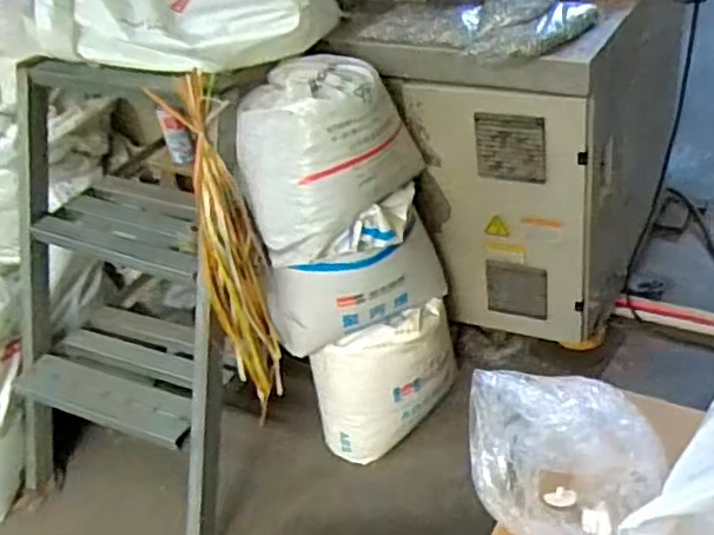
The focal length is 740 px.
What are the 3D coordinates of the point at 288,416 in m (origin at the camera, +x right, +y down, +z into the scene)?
(-0.144, 0.316, 1.580)

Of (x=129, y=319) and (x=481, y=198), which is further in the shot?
(x=129, y=319)

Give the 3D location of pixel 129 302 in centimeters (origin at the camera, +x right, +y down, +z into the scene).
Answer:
(-54.5, 8.5, 183.7)

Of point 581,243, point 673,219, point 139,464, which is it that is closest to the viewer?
point 581,243

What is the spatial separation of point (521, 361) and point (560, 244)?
1.294 feet

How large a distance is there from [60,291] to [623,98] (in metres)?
1.26

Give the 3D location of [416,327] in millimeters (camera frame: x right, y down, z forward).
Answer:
(121, 121, 1499)

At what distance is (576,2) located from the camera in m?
1.34

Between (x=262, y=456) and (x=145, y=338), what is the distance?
1.611 ft

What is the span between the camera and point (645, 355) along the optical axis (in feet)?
5.91

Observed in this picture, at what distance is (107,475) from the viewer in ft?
5.47

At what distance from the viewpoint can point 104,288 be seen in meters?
1.78

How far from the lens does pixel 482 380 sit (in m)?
0.72

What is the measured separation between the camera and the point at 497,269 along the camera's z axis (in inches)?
62.57

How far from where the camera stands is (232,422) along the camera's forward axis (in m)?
1.49

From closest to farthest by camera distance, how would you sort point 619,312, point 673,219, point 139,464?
1. point 139,464
2. point 619,312
3. point 673,219

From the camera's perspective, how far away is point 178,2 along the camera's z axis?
142.1cm

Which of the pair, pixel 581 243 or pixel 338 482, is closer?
pixel 581 243

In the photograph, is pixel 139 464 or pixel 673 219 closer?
pixel 139 464

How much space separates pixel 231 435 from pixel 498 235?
682mm

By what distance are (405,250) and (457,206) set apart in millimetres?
180

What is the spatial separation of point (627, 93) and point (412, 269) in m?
0.58

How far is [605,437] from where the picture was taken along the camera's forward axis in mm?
652
